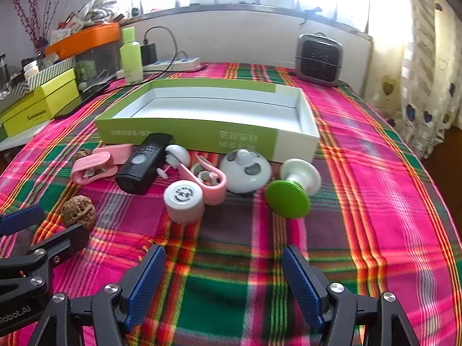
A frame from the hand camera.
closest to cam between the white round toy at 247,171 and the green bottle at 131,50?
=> white round toy
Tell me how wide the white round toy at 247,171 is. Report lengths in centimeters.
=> 3.5
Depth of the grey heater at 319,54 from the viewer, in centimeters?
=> 33.9
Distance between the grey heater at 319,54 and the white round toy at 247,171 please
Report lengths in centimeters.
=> 43.0
